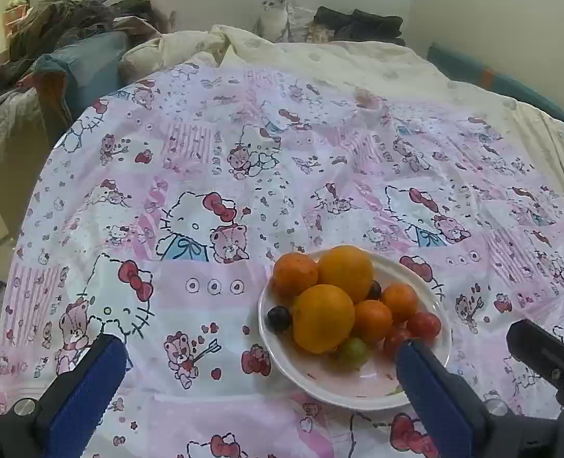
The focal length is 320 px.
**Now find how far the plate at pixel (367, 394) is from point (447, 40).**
1680 millimeters.

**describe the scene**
A bed or similar surface is covered with a pink and white cartoon-print sheet, and a white plate of mixed round fruit sits on it. Dark gripper fingers show along the bottom edge. A cream cover and some piled fabric items are in the background.

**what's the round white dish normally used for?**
Holding or serving food

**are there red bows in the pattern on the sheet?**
Yes, the printed cat characters wear red bows.

